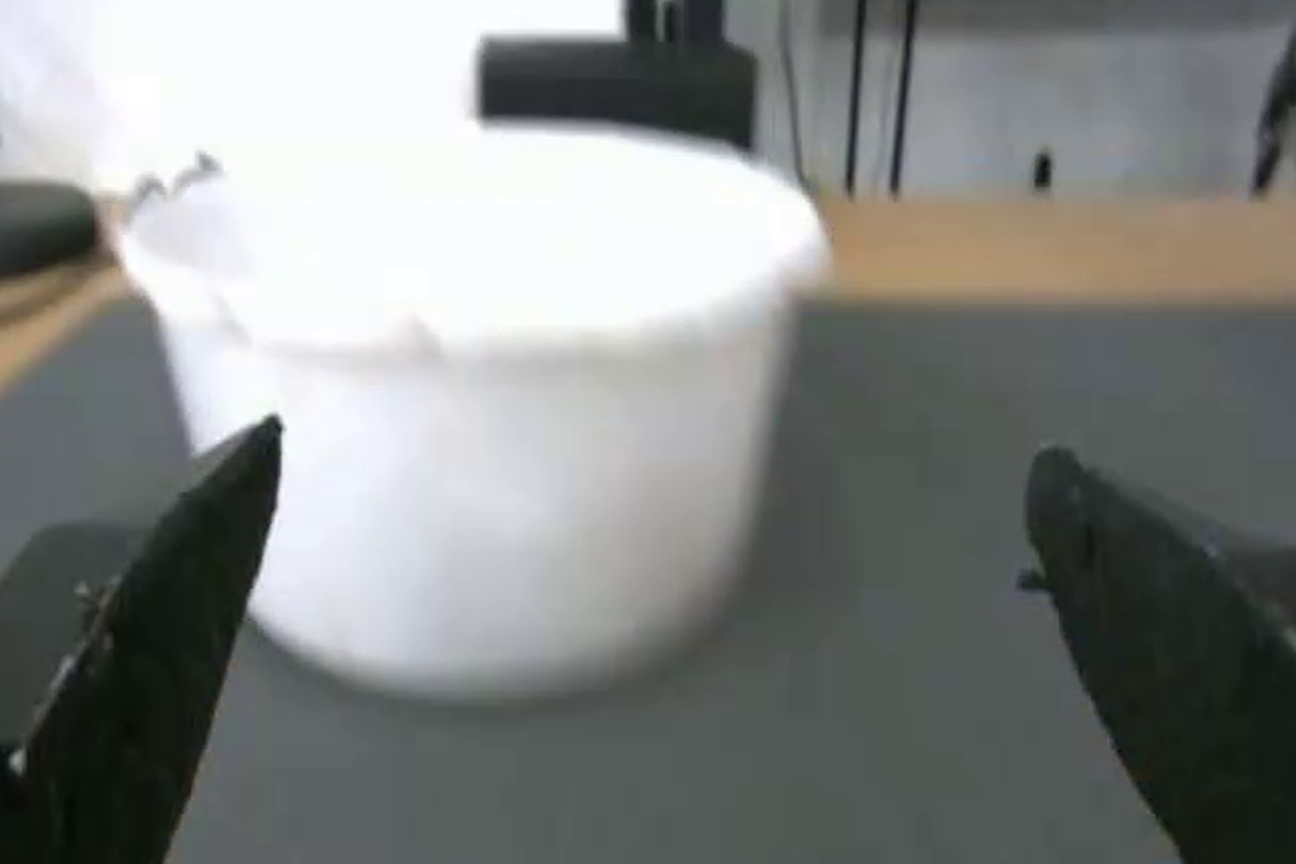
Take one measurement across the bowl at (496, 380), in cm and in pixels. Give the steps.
True span ≈ 21.9 cm
Endpoints: (455, 136), (550, 694)
Apparent span = √((550 - 455)² + (694 - 136)²) = 566 px
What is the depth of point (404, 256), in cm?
43.0
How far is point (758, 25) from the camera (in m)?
3.00
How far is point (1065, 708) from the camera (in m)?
0.30
